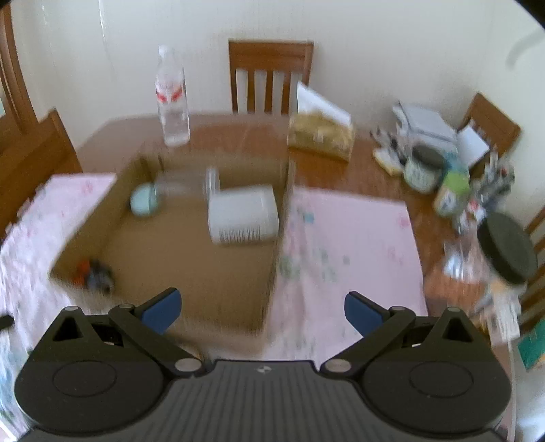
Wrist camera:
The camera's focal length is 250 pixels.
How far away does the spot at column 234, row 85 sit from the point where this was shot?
About 103.9 centimetres.

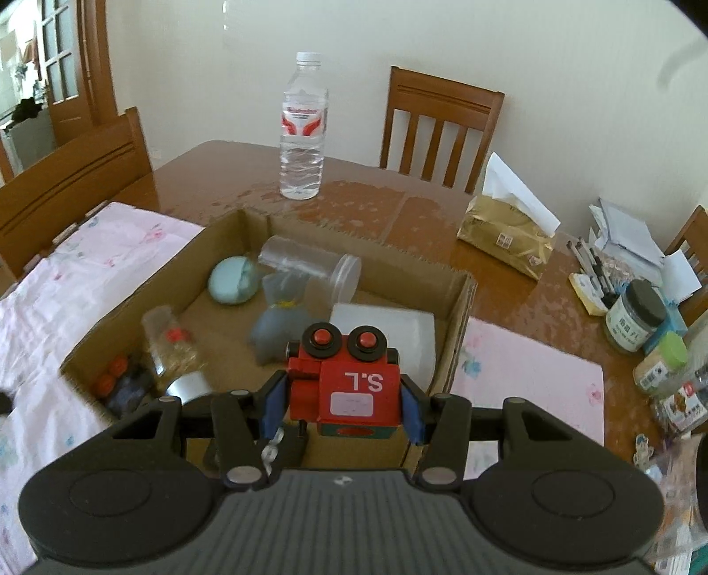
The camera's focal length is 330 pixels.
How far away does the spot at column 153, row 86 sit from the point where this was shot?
About 121.8 centimetres.

